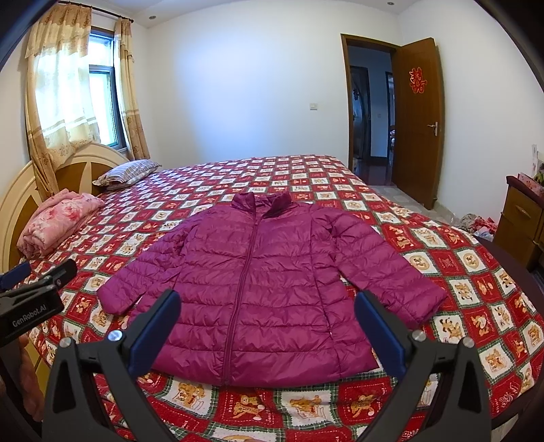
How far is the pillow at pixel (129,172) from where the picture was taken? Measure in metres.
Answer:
Roughly 1.399 metres.
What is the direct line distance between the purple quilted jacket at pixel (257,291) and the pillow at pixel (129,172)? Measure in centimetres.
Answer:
Estimated: 162.4 centimetres.
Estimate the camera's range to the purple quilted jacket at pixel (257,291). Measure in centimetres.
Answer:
Around 37.2 centimetres.
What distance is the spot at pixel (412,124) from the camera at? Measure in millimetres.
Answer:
1807 millimetres, roughly.
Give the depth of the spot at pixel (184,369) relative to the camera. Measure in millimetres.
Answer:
Somewhere near 255 millimetres.
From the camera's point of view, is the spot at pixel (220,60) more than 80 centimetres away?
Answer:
yes
